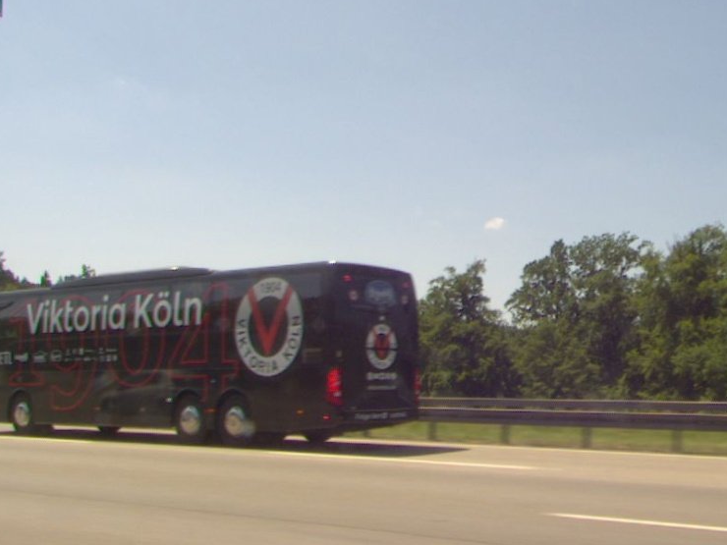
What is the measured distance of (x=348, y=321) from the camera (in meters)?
17.8

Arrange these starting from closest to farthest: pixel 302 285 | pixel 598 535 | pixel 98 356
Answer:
pixel 598 535, pixel 302 285, pixel 98 356

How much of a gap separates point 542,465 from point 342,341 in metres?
4.68

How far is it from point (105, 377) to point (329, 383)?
684 centimetres

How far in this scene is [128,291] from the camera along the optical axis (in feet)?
74.0

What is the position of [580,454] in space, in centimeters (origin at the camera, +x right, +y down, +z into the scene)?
(396, 320, 1718)

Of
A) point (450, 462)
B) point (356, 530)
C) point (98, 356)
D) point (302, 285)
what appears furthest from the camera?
point (98, 356)

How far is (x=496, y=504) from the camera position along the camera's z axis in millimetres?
10863

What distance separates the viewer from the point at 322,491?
1249 cm

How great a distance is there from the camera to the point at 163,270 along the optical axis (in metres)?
22.1

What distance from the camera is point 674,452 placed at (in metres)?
17.8

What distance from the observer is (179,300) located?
21.2 metres

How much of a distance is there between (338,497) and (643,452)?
8.26 meters

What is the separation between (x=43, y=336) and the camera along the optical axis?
80.6ft

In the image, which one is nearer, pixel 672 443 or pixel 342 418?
pixel 342 418

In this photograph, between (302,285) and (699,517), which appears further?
(302,285)

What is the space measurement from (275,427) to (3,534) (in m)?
9.31

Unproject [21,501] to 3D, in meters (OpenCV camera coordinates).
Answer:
(-4.07, 2.70, 12.45)

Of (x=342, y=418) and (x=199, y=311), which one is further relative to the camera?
(x=199, y=311)

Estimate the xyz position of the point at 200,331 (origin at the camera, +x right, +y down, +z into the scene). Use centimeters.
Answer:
(-322, 120, 2059)

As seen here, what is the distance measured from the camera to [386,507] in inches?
425

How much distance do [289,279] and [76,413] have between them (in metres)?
7.17

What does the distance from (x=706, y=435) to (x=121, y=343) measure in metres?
13.0
